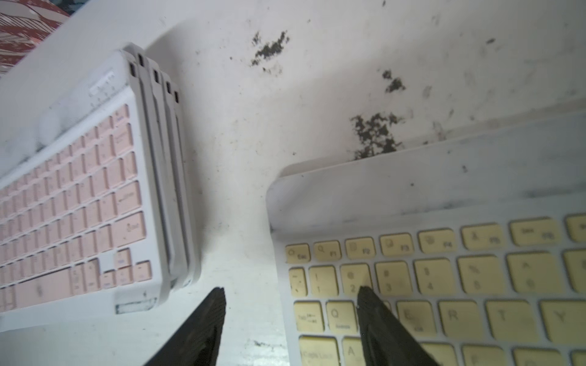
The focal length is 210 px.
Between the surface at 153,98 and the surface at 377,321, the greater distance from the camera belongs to the surface at 153,98.
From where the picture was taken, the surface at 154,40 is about 177 mm away.
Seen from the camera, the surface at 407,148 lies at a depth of 105 mm.
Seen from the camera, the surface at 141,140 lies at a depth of 118 mm.
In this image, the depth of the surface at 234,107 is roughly 144 mm.
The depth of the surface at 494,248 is 85 mm.
